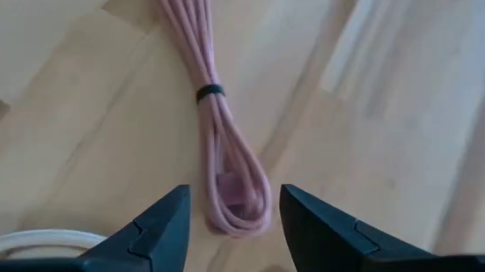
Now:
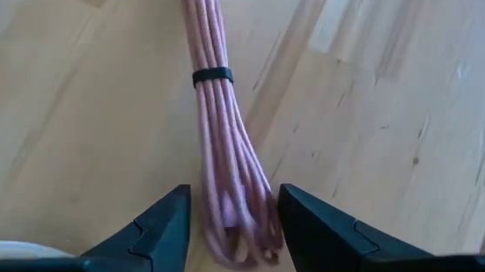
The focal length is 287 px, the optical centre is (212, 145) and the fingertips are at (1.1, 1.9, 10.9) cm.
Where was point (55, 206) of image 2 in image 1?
[101, 201]
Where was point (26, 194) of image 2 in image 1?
[76, 190]
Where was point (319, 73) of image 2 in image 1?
[325, 109]
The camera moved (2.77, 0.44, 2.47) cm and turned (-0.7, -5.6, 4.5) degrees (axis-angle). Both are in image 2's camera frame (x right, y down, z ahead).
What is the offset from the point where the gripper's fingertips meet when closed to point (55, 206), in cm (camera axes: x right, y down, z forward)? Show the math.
In image 1: (101, 201)
Lens distortion: small
With the camera's turn undone = (101, 201) rotated by (0.7, 5.6, -4.5) degrees = (137, 203)
Parallax in x = 137 - 55 = 82 px
Pixels from centre = 137 - 212 = -75 px
Depth = (focal length * move right - pixels from centre * move ahead) / parallax = (287 * 2.77 - (-75) * 2.47) / 82 = (794.99 - (-185.25)) / 82 = 980.24 / 82 = 12.0 cm
Right of the camera = (x - centre x) * depth / focal length = (55 - 212) * 12.0 / 287 = -6.6 cm
Down from the camera = (y - centre y) * depth / focal length = (206 - 145) * 12.0 / 287 = 2.6 cm
From the fingertips = (right, down, depth) - fingertips = (-6.6, 2.6, 12.0) - (1.1, 1.9, 10.9) = (-7.7, 0.7, 1.1) cm
Would the fingertips close on that exact spot? no
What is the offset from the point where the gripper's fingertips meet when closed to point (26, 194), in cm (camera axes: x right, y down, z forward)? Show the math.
In image 1: (76, 190)
Lens distortion: small
With the camera's turn undone = (76, 190) rotated by (0.7, 5.6, -4.5) degrees = (113, 194)
Parallax in x = 113 - 26 = 87 px
Pixels from centre = 113 - 212 = -99 px
Depth = (focal length * move right - pixels from centre * move ahead) / parallax = (287 * 2.77 - (-99) * 2.47) / 87 = (794.99 - (-244.53)) / 87 = 1039.52 / 87 = 11.9 cm
Right of the camera = (x - centre x) * depth / focal length = (26 - 212) * 11.9 / 287 = -7.7 cm
Down from the camera = (y - centre y) * depth / focal length = (194 - 145) * 11.9 / 287 = 2.0 cm
From the fingertips = (right, down, depth) - fingertips = (-7.7, 2.0, 11.9) - (1.1, 1.9, 10.9) = (-8.8, 0.1, 1.0) cm
Would the fingertips close on that exact spot? no
